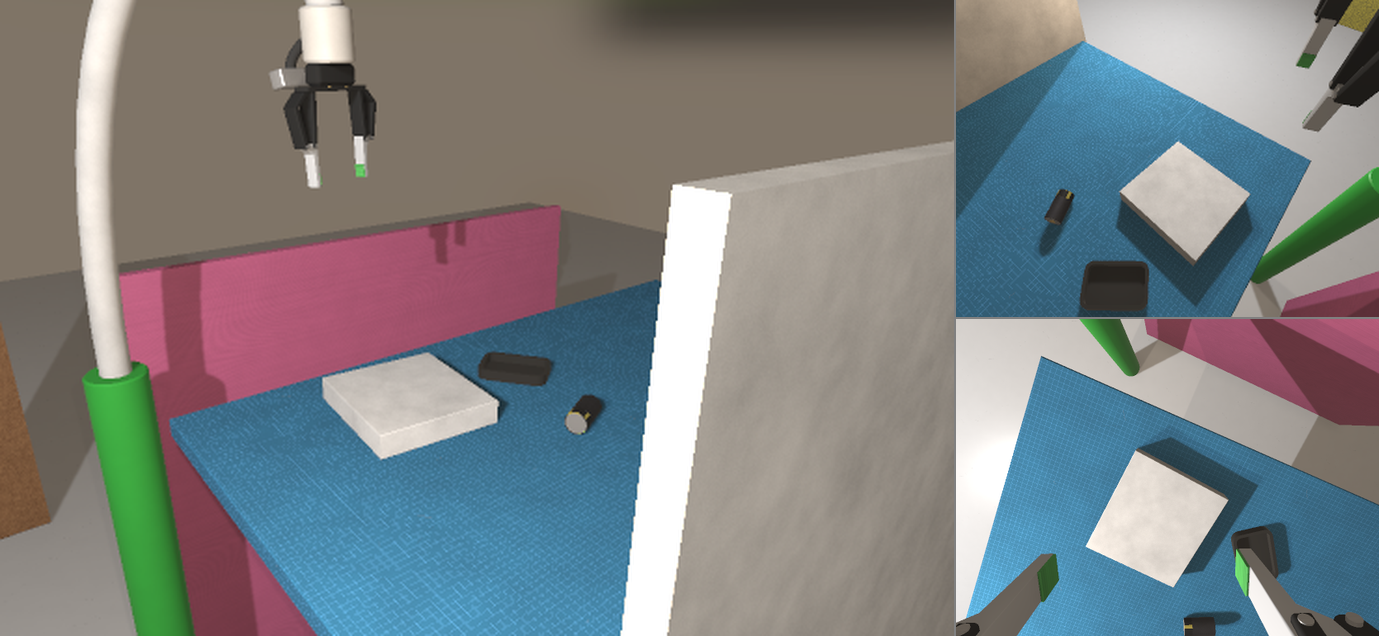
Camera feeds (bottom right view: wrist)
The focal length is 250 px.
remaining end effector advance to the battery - 29.7 centimeters
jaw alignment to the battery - Right by 7.8 centimeters, then down by 31.5 centimeters
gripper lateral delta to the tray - Right by 19.1 centimeters
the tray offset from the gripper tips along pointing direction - 31.7 centimeters
